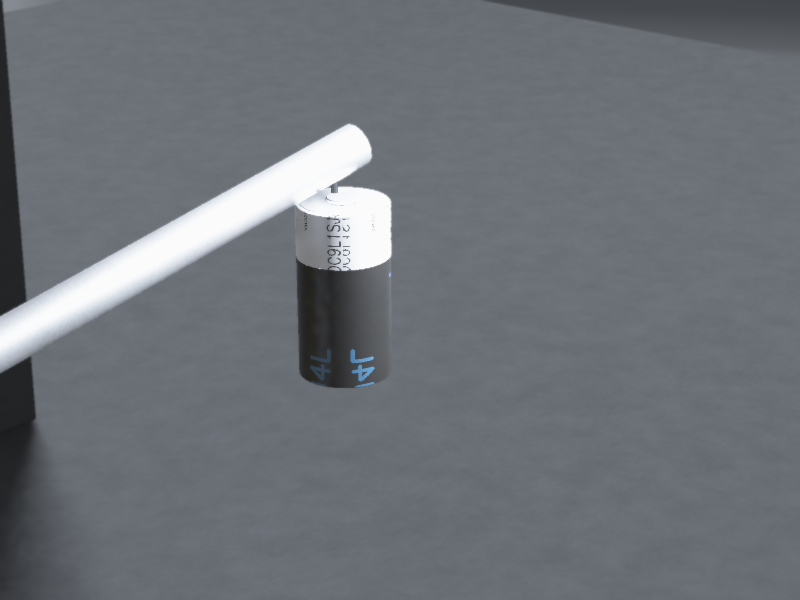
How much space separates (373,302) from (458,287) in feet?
10.62

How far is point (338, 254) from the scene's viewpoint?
0.52m

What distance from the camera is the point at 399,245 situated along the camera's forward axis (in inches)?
157.48

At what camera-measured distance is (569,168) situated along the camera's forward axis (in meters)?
4.50

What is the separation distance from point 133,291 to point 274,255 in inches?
136.30

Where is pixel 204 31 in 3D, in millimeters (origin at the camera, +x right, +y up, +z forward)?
(-581, 799, 5833)

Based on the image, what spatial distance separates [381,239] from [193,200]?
379.6 cm

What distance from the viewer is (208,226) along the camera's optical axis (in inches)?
19.83

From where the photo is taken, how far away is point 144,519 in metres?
2.87

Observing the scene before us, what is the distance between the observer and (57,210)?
13.891 feet

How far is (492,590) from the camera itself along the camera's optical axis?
8.726 feet

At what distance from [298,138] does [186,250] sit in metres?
4.27

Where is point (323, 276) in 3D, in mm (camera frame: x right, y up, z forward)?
(-21, 6, 528)

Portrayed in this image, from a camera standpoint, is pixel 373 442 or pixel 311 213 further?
pixel 373 442

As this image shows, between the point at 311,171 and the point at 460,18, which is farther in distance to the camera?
the point at 460,18

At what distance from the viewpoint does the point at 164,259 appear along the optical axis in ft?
1.63

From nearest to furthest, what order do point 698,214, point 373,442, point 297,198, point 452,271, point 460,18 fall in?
point 297,198 → point 373,442 → point 452,271 → point 698,214 → point 460,18
